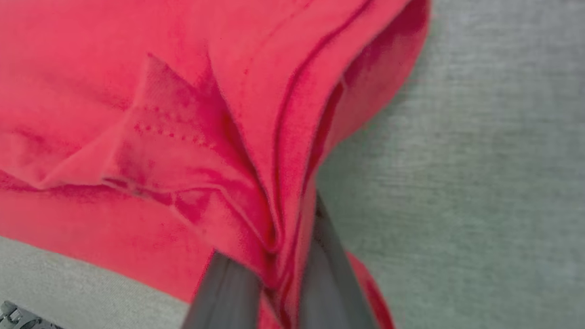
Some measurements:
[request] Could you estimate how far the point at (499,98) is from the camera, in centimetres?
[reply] About 10.0 centimetres.
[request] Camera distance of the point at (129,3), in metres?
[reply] About 0.141 metres.
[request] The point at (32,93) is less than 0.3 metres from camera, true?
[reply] Yes.
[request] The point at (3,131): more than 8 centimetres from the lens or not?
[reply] Yes.
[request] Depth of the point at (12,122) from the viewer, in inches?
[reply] About 6.7 inches.
